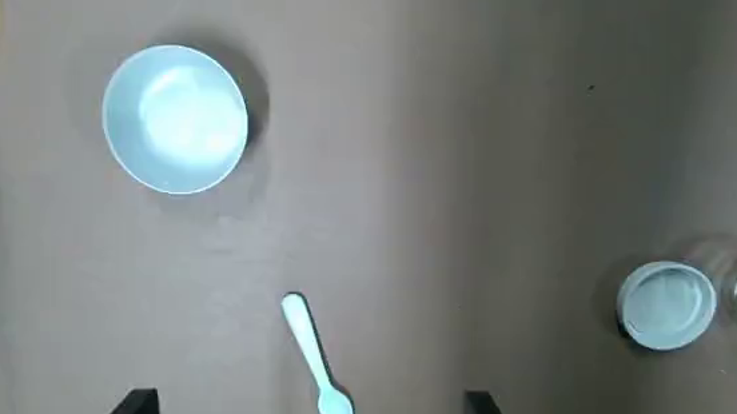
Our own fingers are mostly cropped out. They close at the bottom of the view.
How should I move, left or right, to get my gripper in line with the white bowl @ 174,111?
left
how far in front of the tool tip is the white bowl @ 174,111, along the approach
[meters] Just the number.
0.316
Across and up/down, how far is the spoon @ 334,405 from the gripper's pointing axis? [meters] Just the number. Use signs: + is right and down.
-0.005, 0.170
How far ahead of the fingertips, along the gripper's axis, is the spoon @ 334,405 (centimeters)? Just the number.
34.7
